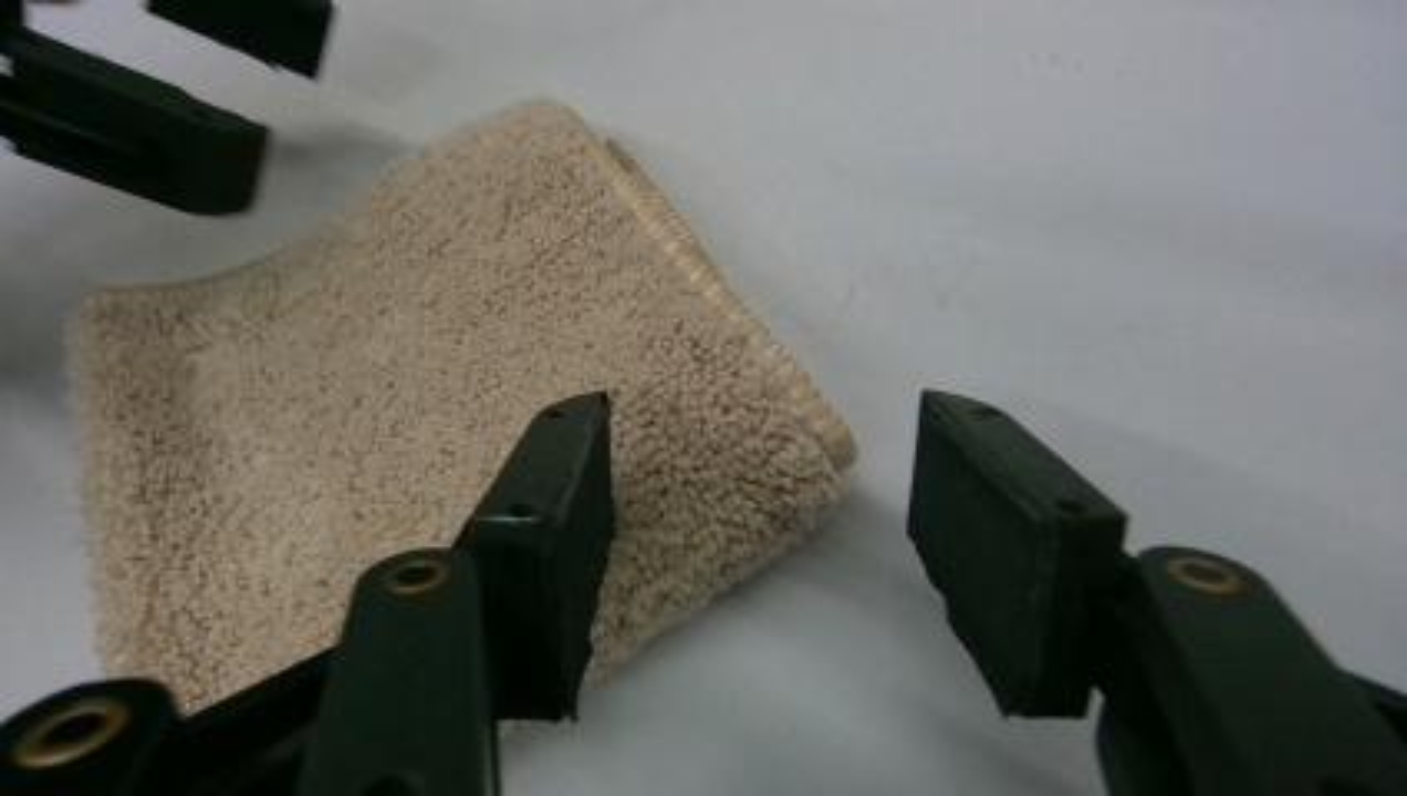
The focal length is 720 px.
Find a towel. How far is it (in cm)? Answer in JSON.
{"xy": [413, 369], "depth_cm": 13.3}
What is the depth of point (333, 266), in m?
0.165
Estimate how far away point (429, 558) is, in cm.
6.7
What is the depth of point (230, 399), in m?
0.149
